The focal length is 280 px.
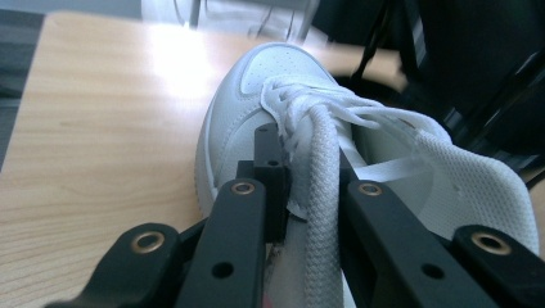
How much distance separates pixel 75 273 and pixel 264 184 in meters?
0.130

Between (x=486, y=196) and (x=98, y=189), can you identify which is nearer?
(x=486, y=196)

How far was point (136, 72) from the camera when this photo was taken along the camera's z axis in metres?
0.285

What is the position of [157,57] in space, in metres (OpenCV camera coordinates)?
(-0.129, -0.110, 0.315)

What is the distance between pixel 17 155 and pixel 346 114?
8.27 inches

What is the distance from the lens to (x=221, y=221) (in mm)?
65

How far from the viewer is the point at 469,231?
62 mm

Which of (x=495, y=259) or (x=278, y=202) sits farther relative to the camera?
(x=278, y=202)

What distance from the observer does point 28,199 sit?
0.165 metres

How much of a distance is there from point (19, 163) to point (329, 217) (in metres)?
0.205

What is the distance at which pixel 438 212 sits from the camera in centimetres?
9.1

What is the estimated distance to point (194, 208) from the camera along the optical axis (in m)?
0.197

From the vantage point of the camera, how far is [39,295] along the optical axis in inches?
5.34

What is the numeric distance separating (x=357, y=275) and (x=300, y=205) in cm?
2.7

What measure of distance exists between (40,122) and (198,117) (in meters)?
0.120

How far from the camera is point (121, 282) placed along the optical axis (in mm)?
49

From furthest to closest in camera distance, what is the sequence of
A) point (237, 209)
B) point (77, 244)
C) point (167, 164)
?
point (167, 164), point (77, 244), point (237, 209)

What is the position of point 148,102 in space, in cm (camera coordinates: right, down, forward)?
(-11.5, -4.8, 25.9)

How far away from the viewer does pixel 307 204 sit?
0.284 ft

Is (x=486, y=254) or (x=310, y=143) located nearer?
(x=486, y=254)

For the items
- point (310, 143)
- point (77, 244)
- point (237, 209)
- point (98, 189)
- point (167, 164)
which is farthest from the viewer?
point (167, 164)

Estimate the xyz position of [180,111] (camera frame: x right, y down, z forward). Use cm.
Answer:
(-8.6, -4.1, 26.5)

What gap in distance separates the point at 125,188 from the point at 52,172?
0.046m
